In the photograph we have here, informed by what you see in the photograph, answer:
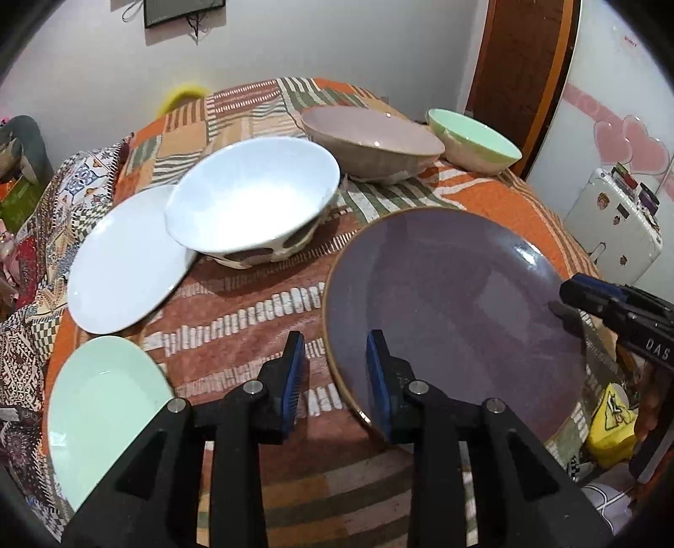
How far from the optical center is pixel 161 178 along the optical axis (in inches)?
14.61

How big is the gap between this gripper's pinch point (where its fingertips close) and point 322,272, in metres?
0.062

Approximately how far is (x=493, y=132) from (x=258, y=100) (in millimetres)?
545

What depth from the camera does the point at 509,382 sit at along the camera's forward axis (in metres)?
0.122

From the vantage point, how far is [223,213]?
221 mm

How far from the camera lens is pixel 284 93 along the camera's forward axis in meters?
0.525

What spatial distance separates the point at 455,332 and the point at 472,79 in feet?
7.820

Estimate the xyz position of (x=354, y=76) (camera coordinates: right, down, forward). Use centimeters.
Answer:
(10.0, -123.3, 128.1)

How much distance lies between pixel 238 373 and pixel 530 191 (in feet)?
1.410

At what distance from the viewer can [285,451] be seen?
11.0 centimetres

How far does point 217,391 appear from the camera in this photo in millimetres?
135

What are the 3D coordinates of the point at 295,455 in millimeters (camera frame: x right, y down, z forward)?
(-22, 94, 108)

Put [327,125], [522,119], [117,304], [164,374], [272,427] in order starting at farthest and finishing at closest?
[522,119] → [327,125] → [117,304] → [164,374] → [272,427]

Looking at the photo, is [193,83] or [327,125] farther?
[193,83]

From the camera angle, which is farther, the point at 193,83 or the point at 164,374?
the point at 193,83

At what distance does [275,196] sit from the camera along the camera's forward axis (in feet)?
0.773

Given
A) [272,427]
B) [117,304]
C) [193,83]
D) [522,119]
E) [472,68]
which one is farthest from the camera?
[472,68]

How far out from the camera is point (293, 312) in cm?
16.5

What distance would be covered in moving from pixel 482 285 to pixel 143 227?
0.333 meters

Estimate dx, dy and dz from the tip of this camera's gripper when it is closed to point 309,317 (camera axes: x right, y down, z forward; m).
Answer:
(-0.018, -0.006, 0.032)

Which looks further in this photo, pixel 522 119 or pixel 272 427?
pixel 522 119

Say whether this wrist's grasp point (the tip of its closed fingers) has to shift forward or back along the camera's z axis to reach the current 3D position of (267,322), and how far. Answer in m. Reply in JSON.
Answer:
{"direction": "forward", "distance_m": 0.031}

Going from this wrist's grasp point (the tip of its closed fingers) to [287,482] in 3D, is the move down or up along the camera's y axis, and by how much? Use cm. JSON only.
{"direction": "down", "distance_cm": 7.2}

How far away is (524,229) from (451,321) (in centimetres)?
16.2

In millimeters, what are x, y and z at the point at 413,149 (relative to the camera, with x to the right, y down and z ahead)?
(90, -148, 275)

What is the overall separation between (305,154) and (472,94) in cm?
227.9

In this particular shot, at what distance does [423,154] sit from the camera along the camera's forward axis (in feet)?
0.683
